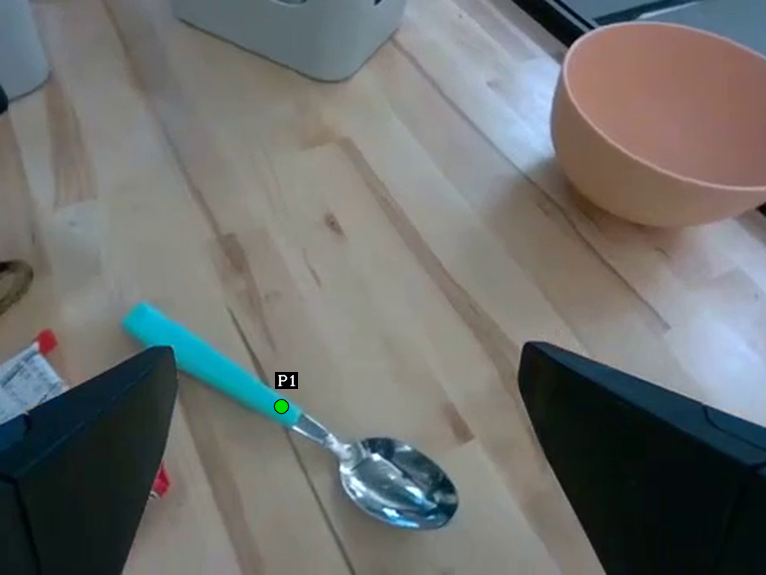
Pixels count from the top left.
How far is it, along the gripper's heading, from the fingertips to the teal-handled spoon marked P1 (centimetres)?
13
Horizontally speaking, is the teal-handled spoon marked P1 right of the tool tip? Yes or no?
No
